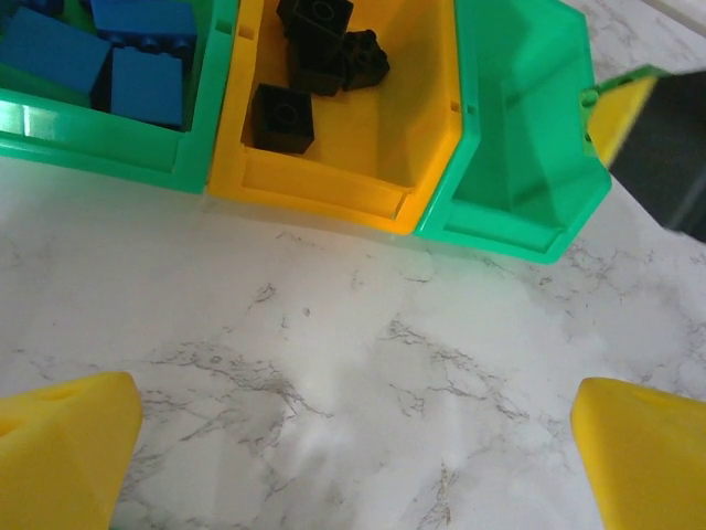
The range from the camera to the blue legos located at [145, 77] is 21.1 cm.
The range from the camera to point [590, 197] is 28.1 cm.
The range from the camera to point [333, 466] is 23.9 cm.
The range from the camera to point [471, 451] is 27.8 cm.
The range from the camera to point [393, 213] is 25.2 cm.
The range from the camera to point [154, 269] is 22.5 cm.
